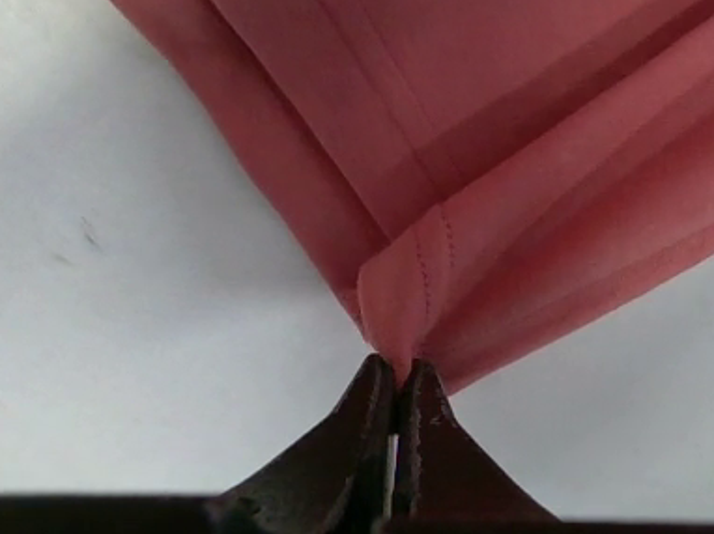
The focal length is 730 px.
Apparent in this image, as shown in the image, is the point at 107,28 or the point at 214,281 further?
the point at 214,281

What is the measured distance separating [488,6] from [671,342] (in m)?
0.102

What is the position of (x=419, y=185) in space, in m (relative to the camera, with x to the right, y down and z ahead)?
(0.014, -0.018, 0.165)

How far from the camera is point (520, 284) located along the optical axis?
0.175 meters

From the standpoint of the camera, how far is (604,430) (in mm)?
200

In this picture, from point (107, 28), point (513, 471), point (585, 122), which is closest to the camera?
point (107, 28)

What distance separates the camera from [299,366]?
17.7cm

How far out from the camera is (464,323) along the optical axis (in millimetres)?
175

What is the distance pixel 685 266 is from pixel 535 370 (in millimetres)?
46

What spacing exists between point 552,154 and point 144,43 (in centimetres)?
8.7

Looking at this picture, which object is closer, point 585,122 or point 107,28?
point 107,28

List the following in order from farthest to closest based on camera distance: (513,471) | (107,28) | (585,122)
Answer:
(513,471) → (585,122) → (107,28)

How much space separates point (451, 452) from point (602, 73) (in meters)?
0.100

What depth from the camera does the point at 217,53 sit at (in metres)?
0.145

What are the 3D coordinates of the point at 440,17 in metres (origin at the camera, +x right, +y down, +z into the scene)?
(0.017, -0.050, 0.147)

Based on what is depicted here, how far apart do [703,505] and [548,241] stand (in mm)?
115

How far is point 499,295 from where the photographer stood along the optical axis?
0.175m

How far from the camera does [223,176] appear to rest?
153mm

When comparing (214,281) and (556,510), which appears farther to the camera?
(556,510)

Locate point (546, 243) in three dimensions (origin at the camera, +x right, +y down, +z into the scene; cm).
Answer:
(4.6, -0.6, 17.3)

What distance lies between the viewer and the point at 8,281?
0.519 ft

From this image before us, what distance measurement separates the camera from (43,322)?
0.163 meters

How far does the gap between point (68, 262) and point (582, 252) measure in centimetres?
11.5
